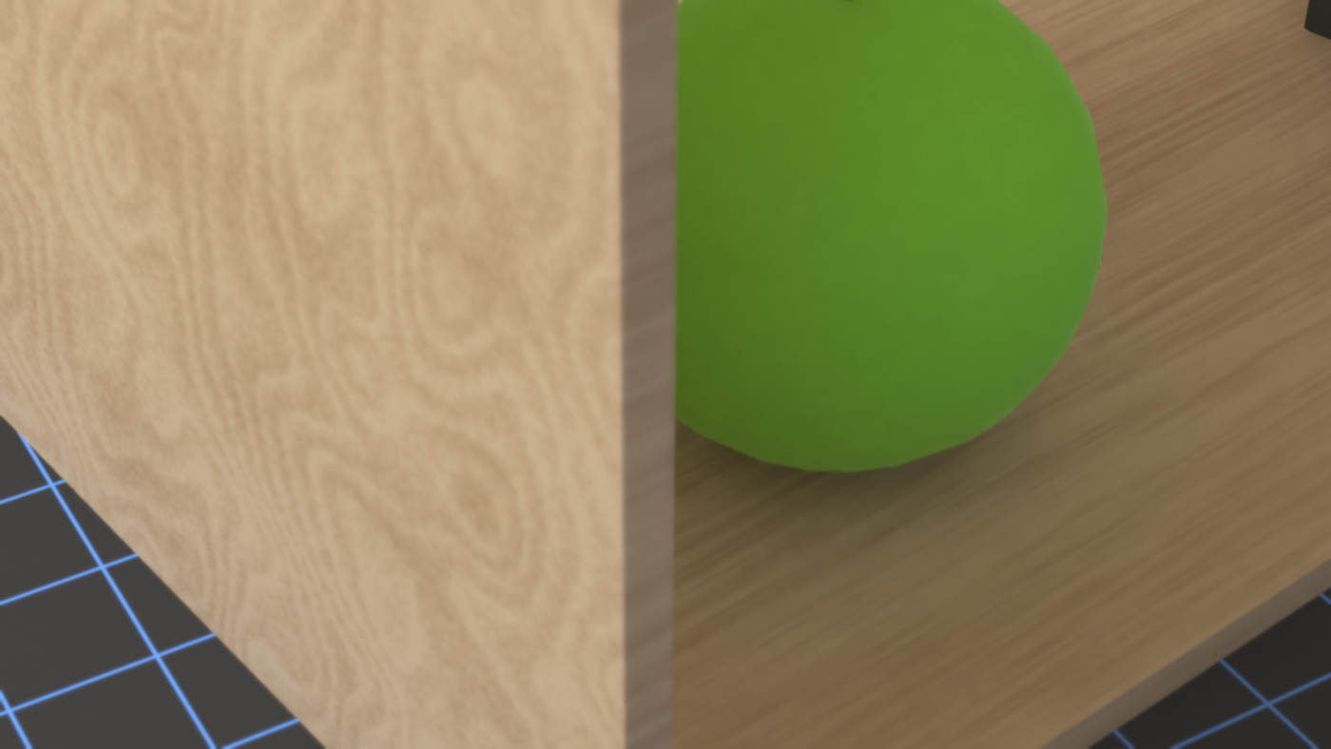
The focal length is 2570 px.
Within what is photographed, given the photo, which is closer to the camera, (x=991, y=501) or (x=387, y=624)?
(x=387, y=624)

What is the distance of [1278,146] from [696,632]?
0.163m

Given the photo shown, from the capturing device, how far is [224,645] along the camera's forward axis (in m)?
0.365

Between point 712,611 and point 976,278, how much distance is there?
61 mm

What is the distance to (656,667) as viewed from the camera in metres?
0.273

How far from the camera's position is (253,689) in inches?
14.09

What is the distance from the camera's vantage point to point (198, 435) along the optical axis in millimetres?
341

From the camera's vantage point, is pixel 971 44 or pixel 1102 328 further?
pixel 1102 328

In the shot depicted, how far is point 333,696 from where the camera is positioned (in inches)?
13.35

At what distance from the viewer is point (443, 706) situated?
1.021 ft

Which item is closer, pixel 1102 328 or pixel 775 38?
pixel 775 38

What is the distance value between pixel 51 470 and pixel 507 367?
154 mm

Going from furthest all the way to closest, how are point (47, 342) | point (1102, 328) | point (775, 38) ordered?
point (1102, 328) > point (47, 342) > point (775, 38)

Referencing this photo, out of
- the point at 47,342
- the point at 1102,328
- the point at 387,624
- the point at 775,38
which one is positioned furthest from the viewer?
the point at 1102,328

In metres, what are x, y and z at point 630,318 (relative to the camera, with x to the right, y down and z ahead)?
(-0.003, -0.005, 0.242)

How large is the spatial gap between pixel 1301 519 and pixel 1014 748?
66 mm

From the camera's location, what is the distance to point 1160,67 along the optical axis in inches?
18.82

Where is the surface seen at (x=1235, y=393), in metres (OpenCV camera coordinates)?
(0.089, 0.003, 0.401)

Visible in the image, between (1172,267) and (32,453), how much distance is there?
0.187 m

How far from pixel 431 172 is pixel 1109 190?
21.2 centimetres

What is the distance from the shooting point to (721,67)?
1.145 feet

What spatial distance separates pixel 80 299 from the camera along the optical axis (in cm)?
35.6

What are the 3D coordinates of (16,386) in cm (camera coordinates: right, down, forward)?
(-9.9, 0.2, 39.4)
